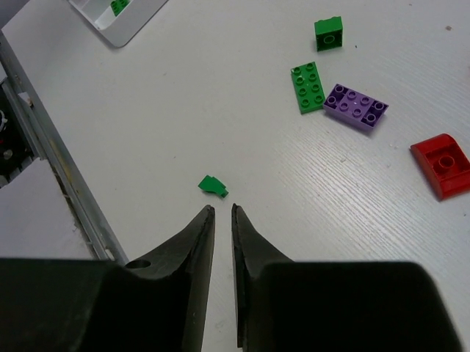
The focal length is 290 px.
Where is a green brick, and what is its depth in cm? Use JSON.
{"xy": [305, 78], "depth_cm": 36.0}
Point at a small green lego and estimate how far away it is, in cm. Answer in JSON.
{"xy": [328, 29], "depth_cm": 34.4}
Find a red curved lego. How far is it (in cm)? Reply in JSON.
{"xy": [444, 164], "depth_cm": 28.3}
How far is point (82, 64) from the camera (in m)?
0.52
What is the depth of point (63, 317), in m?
0.03
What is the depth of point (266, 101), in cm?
37.9
